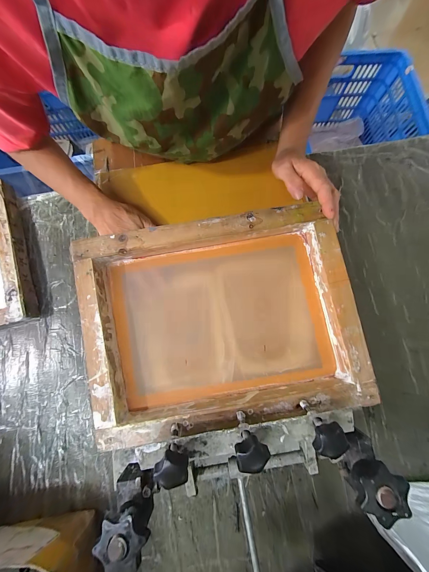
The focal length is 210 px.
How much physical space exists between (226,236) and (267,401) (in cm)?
21.9

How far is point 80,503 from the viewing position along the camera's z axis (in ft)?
1.071

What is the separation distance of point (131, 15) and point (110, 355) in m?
0.323

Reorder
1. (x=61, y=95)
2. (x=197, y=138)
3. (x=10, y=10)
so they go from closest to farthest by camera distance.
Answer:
(x=10, y=10) < (x=61, y=95) < (x=197, y=138)

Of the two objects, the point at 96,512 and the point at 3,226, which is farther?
the point at 3,226

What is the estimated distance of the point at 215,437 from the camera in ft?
0.764

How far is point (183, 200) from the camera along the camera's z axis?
380 mm

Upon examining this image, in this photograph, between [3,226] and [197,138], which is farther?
[3,226]

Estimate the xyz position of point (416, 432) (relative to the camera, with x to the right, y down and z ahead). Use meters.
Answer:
(0.323, 0.234, 0.340)

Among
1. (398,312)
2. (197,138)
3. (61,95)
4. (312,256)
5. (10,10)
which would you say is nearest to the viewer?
(10,10)

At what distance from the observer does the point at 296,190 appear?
306 millimetres

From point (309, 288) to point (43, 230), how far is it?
48.8 cm

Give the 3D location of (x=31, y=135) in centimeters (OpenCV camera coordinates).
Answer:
(-23.0, -19.0, 26.8)

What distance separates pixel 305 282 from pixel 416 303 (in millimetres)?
238

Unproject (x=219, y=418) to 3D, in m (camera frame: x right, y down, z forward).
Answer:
(0.006, 0.163, 0.263)

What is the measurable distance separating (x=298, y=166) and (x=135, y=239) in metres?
0.251

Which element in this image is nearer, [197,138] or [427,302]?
[197,138]

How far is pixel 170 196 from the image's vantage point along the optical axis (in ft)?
1.229

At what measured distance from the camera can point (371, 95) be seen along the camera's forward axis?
838mm

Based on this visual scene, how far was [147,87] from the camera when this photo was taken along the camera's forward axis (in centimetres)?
17.9

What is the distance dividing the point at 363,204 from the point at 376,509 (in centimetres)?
44.3

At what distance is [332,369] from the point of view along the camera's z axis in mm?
297

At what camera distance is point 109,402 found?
0.266 m
